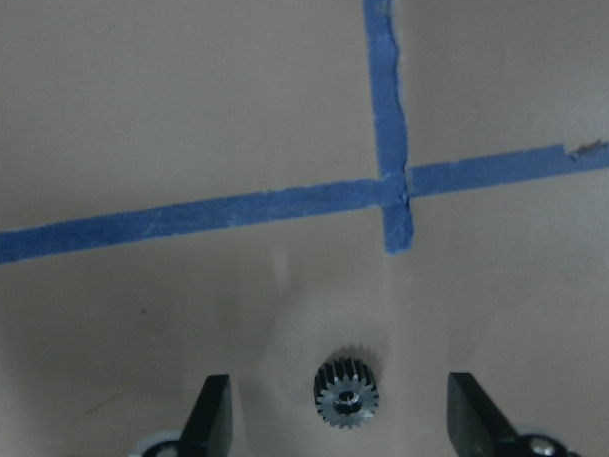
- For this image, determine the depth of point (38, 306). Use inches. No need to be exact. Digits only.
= 6
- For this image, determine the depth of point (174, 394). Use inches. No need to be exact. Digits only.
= 6
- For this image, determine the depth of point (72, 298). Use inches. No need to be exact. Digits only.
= 6
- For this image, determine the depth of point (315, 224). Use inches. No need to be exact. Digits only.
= 6
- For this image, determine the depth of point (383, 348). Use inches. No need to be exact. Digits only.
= 6
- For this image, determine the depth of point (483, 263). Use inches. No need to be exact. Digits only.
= 6
